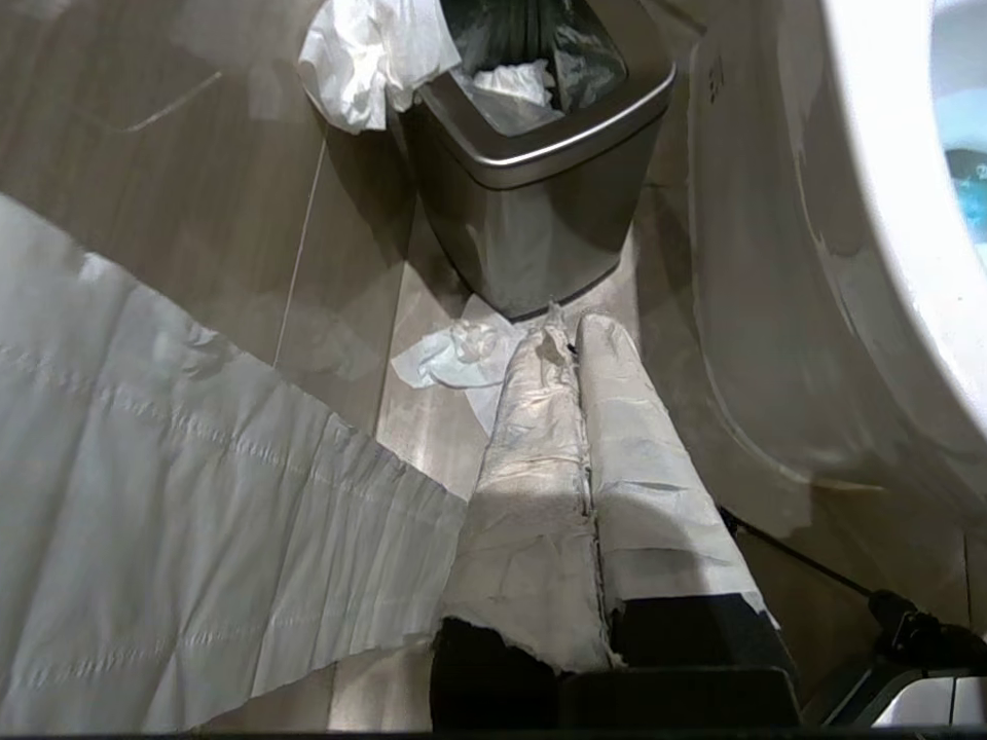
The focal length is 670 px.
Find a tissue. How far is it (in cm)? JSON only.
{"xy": [376, 49], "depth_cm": 45.4}
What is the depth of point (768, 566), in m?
0.65
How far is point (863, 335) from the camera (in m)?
0.32
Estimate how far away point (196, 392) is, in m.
0.15
